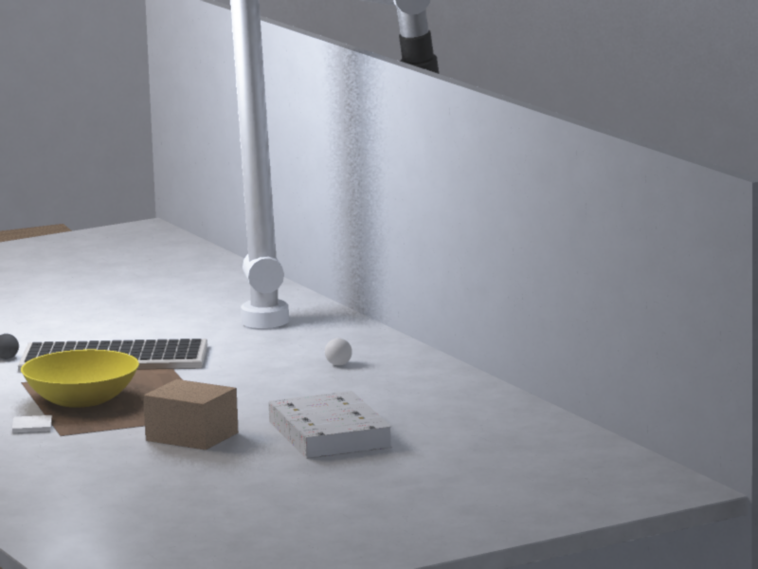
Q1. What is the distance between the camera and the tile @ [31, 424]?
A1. Approximately 5.03 meters.

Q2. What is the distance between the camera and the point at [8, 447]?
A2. Approximately 4.95 meters.

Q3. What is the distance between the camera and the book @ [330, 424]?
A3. Approximately 4.90 meters.

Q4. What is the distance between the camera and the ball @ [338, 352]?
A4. Approximately 5.29 meters.

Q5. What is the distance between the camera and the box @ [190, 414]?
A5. Approximately 4.91 meters.

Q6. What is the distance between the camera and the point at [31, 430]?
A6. Approximately 5.02 meters.

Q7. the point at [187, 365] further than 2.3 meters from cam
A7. yes

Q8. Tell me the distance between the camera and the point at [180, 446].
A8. I'd estimate 4.93 meters.

